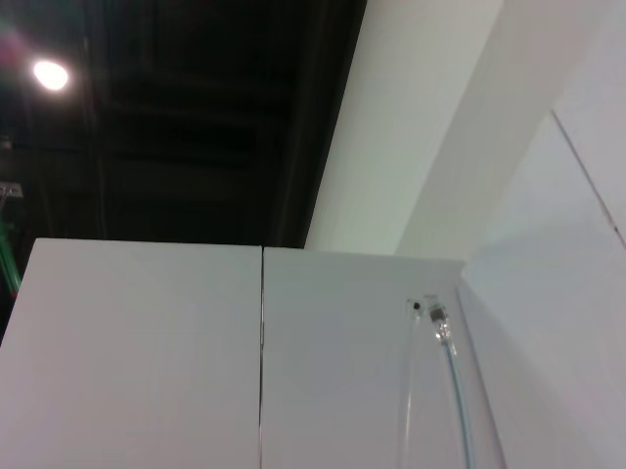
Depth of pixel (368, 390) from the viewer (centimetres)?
~93.4 cm
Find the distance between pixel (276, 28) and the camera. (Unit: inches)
~168.1 in
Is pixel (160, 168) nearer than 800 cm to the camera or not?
Yep
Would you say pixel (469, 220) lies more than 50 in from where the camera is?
Yep
